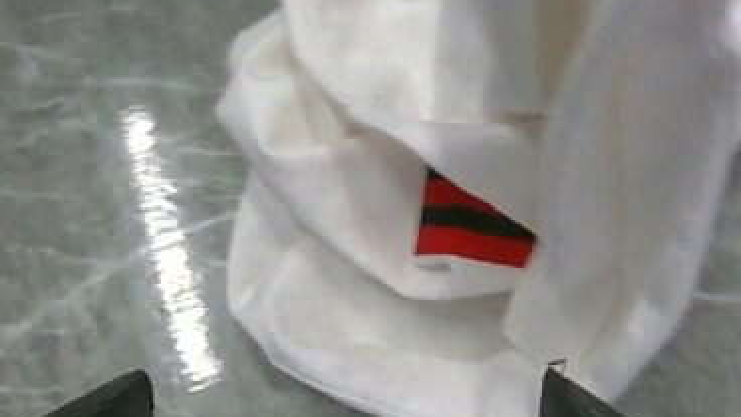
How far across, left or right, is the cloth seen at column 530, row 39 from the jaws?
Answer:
The side-to-side move that centers the gripper on the cloth seen at column 530, row 39 is 43 millimetres to the right.
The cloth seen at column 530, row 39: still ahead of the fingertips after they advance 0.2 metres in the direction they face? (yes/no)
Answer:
No.
